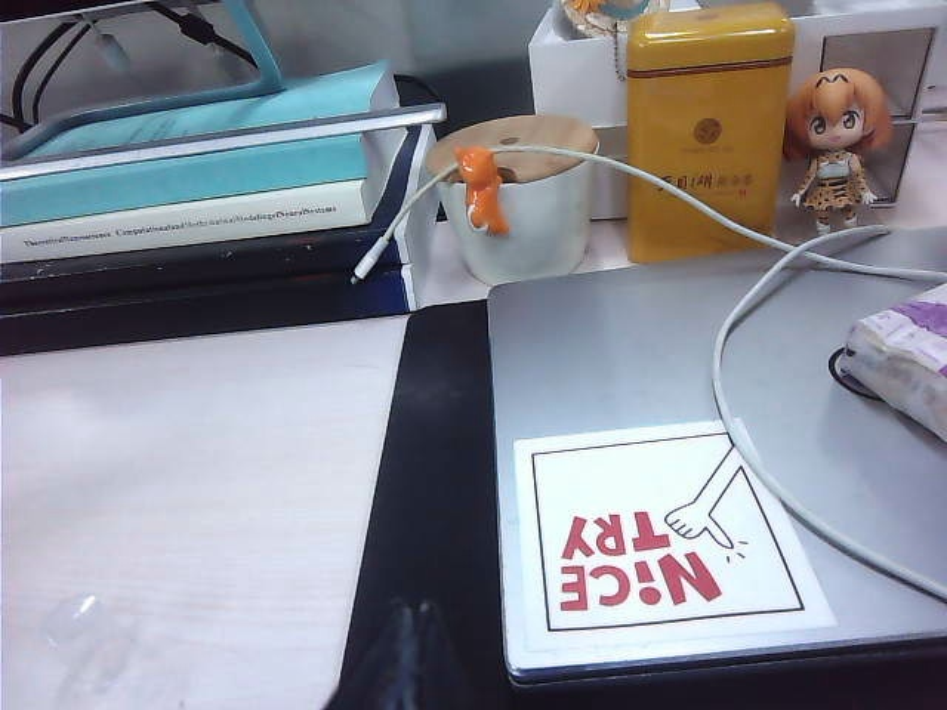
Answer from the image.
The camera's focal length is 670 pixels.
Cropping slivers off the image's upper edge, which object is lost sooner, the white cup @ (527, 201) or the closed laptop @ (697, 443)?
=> The white cup.
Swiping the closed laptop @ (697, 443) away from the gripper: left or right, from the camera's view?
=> Right.
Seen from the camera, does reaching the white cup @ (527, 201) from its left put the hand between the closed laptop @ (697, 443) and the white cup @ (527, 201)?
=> No.
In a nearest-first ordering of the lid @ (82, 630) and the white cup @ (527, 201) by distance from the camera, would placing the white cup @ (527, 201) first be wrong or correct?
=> Wrong.
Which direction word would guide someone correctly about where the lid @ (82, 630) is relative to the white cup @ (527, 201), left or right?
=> Left.
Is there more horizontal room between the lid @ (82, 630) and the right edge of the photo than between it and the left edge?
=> Yes.
